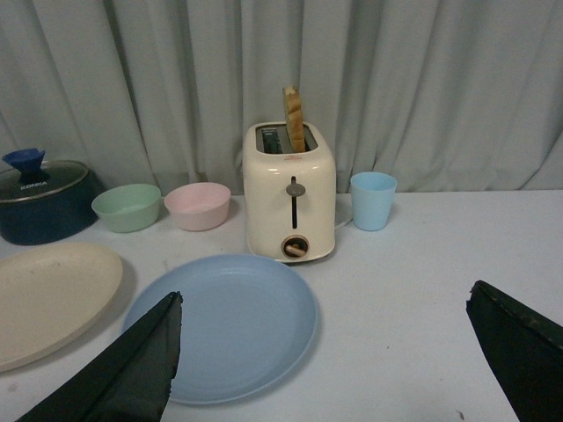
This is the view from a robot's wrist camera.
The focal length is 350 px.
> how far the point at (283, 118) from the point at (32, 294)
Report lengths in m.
It comes to 0.469m.
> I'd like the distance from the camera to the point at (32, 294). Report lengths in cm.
48.1cm or so.
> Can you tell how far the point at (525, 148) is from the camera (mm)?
It's 665mm away.
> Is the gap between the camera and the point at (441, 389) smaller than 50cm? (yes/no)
yes
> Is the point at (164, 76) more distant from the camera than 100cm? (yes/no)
no
